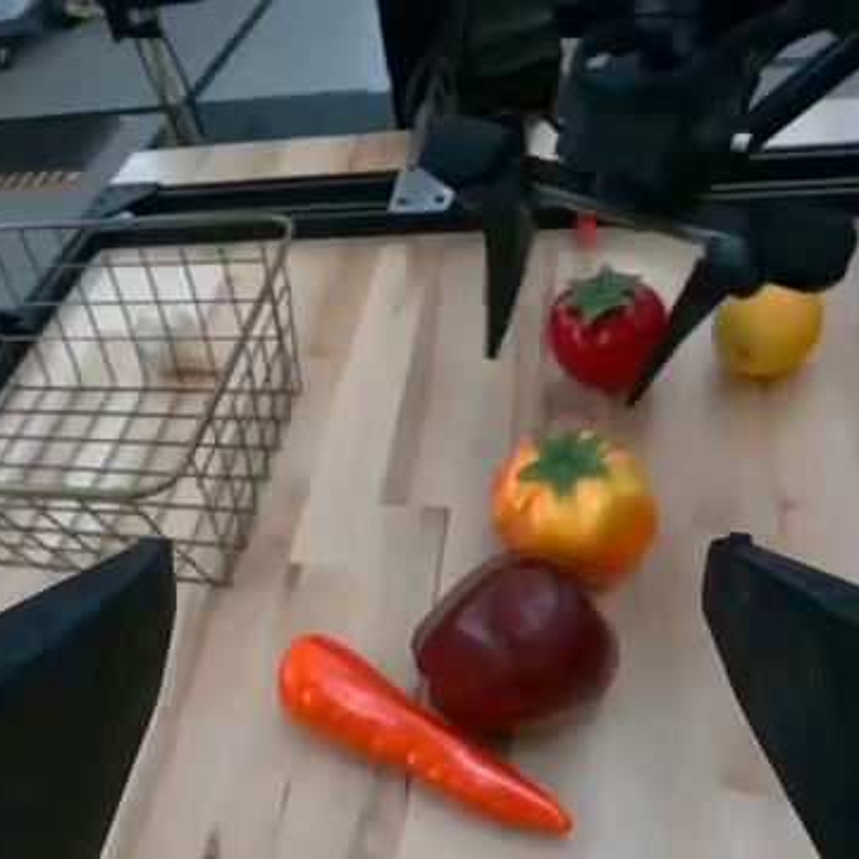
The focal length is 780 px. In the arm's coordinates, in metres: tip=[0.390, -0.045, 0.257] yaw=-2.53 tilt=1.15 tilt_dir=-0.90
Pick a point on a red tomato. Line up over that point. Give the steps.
Red tomato: at (612, 328)
Going straight down, the gripper lands: below the image
Offset right in the image ≈ 0.101 m
Offset up in the image ≈ 0.301 m
Image right, in the arm's axes = (cos(yaw), sin(yaw)) = (cos(-2.53), sin(-2.53)) = (-0.819, -0.574)
Image up, in the arm's axes = (-sin(yaw), cos(yaw)) = (0.574, -0.819)
Move = offset right · image right + offset up · image up = 0.101 · (-0.819, -0.574) + 0.301 · (0.574, -0.819) = (0.090, -0.304) m
New position = tip + move = (0.390, -0.045) + (0.090, -0.304) = (0.480, -0.349) m
Length of the move = √(0.090² + (-0.304)²) = 0.317 m
Lined up before the move (within 0.02 m)? 0.317 ≥ 0.02, so no
